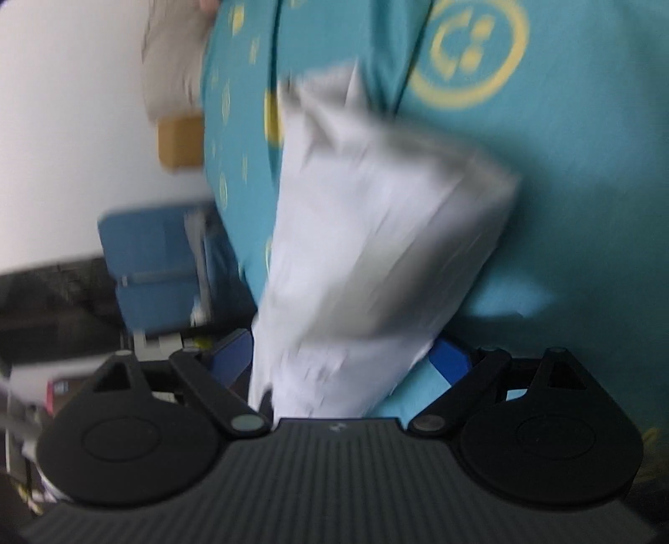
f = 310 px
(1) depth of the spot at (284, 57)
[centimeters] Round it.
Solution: 31 centimeters
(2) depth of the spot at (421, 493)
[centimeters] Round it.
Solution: 4 centimeters
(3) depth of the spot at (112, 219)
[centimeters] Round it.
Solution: 112 centimeters
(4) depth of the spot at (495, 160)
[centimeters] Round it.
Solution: 12 centimeters
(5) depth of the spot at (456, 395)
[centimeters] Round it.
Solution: 7 centimeters
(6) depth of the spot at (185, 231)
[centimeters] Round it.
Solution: 132 centimeters
